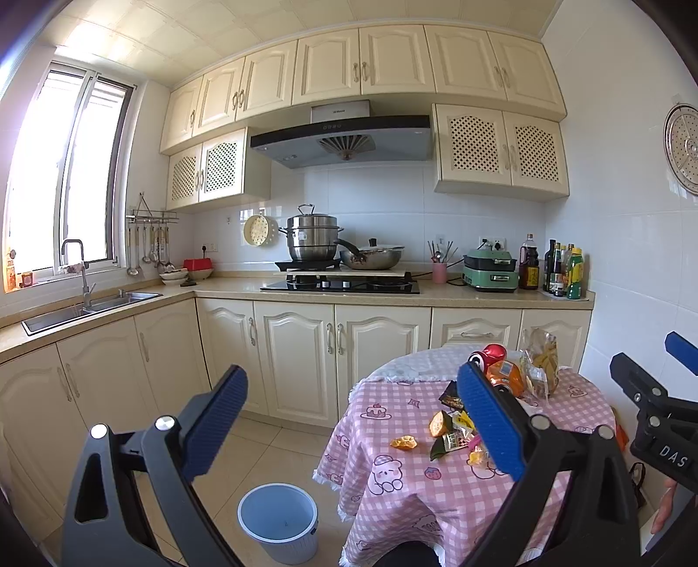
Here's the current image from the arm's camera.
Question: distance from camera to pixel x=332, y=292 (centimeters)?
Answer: 118.5

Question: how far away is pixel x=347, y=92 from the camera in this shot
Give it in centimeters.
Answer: 108.4

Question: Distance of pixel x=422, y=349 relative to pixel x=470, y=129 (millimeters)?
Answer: 1113

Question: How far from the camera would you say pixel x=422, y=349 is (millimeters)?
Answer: 1087

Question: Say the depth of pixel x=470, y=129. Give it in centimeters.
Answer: 109.2

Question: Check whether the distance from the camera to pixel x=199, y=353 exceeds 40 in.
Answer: yes

